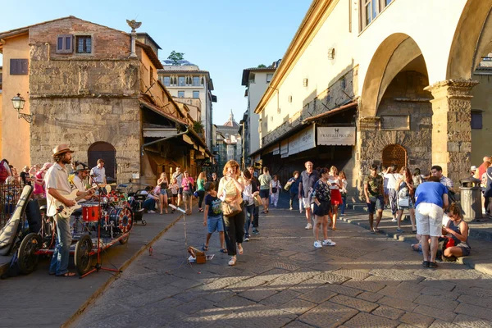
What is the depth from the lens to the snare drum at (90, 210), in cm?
542.6
